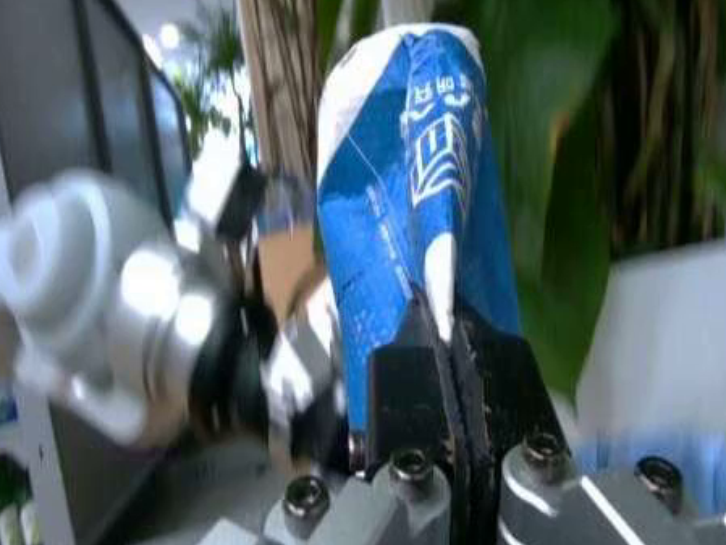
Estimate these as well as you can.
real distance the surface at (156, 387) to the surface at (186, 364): 25 mm
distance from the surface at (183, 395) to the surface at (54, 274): 88 mm
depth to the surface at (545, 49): 342 mm
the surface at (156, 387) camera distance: 307 mm
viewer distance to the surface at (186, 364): 298 mm
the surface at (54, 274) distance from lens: 303 mm
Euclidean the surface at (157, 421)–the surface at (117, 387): 31 mm
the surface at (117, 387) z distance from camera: 323 mm
